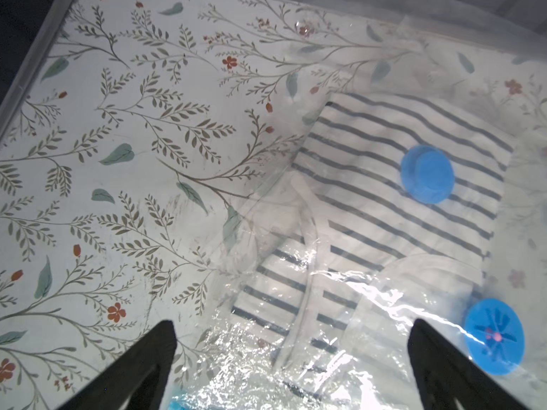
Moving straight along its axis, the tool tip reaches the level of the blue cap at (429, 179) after 14 cm.
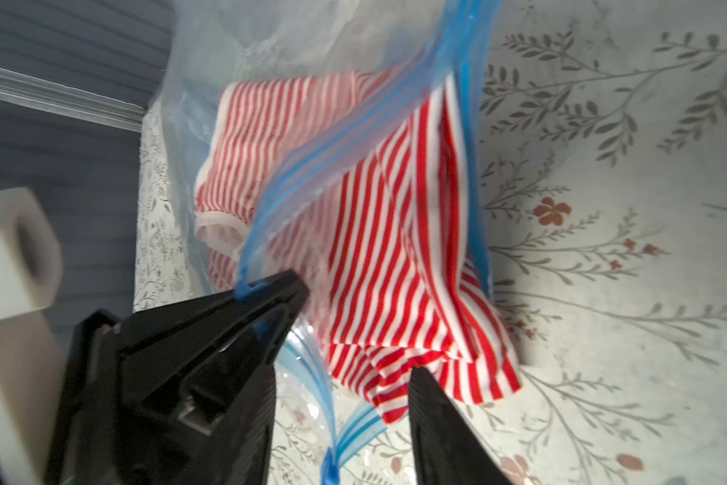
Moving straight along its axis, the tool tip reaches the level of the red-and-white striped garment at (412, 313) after 6 cm.
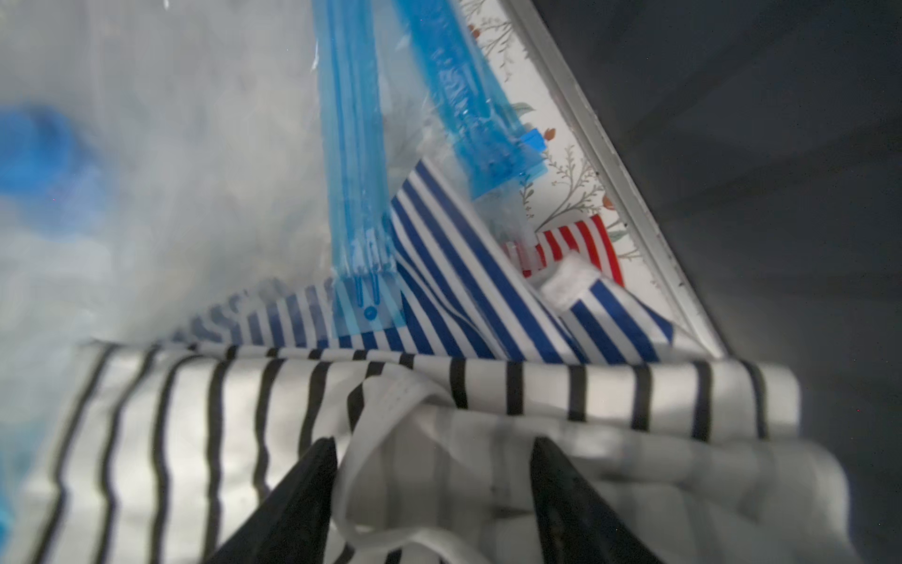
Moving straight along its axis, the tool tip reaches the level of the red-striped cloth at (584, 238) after 11 cm.
